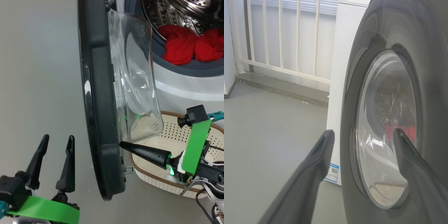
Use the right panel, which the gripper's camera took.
(1) Let me check the distance from the white railing at (281, 38) to pixel (266, 14). Report lengths in meters.
Solution: 0.26 m.
(2) distance from camera to the white railing at (281, 38)? Report lengths in meters.
Solution: 1.63 m.
(3) For this image, is pixel (304, 38) less than 0.9 m away from the camera?
Solution: No.
(4) Depth to pixel (261, 96), please. Report lengths in meters.
Solution: 1.71 m.
(5) So how far away from us is pixel (266, 14) in this picture? Report lengths in meters.
Solution: 1.62 m.
(6) distance from camera to pixel (273, 80)? Report lengths in meters.
Solution: 1.91 m.
(7) Which is closer to where the photo was taken from, pixel (307, 39) or pixel (244, 49)?
Solution: Pixel (307, 39).
(8) How far do you reckon pixel (244, 49) is from pixel (307, 39)? Report lengths in meters.
Solution: 0.86 m.
